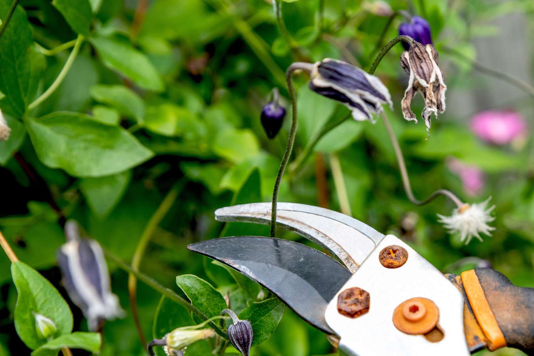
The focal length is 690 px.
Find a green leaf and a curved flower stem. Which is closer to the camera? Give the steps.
Green leaf: pixel (84, 145), depth ≈ 29.5 cm
Curved flower stem: pixel (290, 137), depth ≈ 23.2 cm
Comparison: 23.2 < 29.5
Closer to the camera: curved flower stem
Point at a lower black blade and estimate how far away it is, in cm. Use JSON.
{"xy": [283, 271], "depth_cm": 23.1}
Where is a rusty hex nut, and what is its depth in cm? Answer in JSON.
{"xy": [353, 302], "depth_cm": 21.9}
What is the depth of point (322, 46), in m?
0.354
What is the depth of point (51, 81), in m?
0.324
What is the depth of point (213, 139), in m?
0.356
